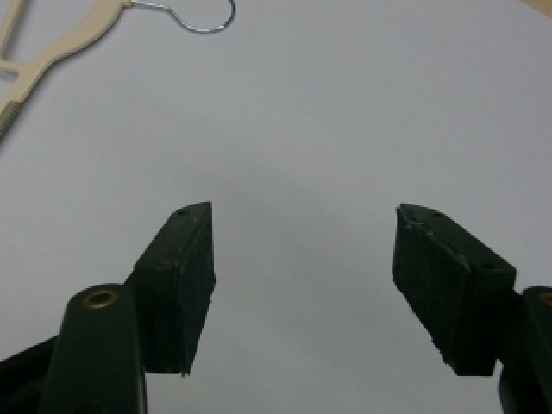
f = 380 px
Q: Please report the distance between the lens and pixel <202, 135>. I need it in meters. Just the number.
A: 0.251
Q: How far would I have to move to get from pixel <333, 394> to pixel <373, 340> in a straight line (meters)? Just the number.
A: 0.038
Q: Of pixel <530, 188> and pixel <373, 340>, which sits deeper in the scene?
A: pixel <530, 188>
